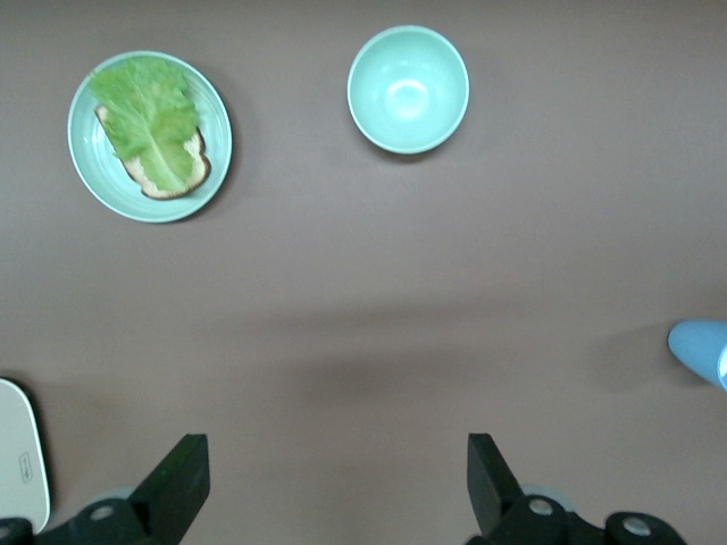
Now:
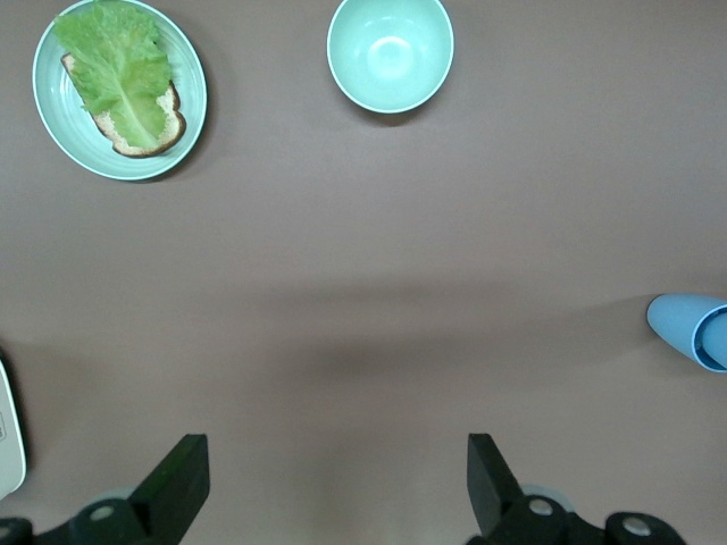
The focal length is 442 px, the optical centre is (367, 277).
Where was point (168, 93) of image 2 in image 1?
[195, 139]
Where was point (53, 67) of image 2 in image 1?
[87, 118]
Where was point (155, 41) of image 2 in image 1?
[183, 91]
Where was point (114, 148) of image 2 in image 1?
[142, 191]
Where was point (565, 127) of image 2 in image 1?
[577, 161]
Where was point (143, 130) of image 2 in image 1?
[171, 174]
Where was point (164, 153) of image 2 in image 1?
[190, 195]
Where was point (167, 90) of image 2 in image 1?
[194, 135]
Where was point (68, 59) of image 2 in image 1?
[101, 110]
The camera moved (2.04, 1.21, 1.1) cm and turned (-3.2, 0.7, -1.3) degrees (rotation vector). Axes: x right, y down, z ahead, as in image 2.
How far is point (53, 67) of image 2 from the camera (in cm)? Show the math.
In image 1: (87, 118)
Lens distortion: small
Without the rotation = (87, 118) rotated by (3.2, -0.7, 1.3) degrees = (77, 81)
Disparity in x = 77 − 53 = 24 px
Pixels from centre = 77 − 367 = -290 px
Depth = (focal length × move right − pixels from centre × move ahead) ÷ disparity = (442 × 2.04 − (-290) × 1.1) ÷ 24 = (901.68 − (-319)) ÷ 24 = 1220.68 ÷ 24 = 50.9 cm
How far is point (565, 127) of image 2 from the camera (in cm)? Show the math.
In image 1: (577, 161)
Lens distortion: small
Without the rotation = (577, 161) rotated by (3.2, -0.7, 1.3) degrees = (577, 140)
Disparity in y = 140 − 127 = 13 px
Pixels from centre = 140 − 277 = -137 px
Depth = (focal length × move down − pixels from centre × move ahead) ÷ disparity = (442 × 1.21 − (-137) × 1.1) ÷ 13 = (534.82 − (-150.7)) ÷ 13 = 685.52 ÷ 13 = 52.7 cm
